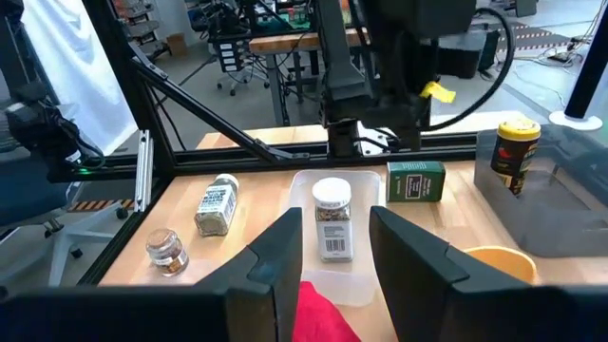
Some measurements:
<question>If the camera pans left, does the yellow-capped brown bottle at <513, 155> leave the frame earlier or later than whatever is at the centre right now?
[A] earlier
[B] later</question>
<answer>[A] earlier</answer>
<question>Picture a shutter sliding up over the image from the bottom. Which gets covered first: the white-capped jar or the yellow-capped brown bottle at <513, 155>?
[A] the white-capped jar
[B] the yellow-capped brown bottle</question>
<answer>[A] the white-capped jar</answer>
<question>If the robot grabbed at the view's centre and missed the yellow-capped brown bottle at <513, 155>, which way should the next attempt move, left or right?
[A] right
[B] left</question>
<answer>[A] right</answer>
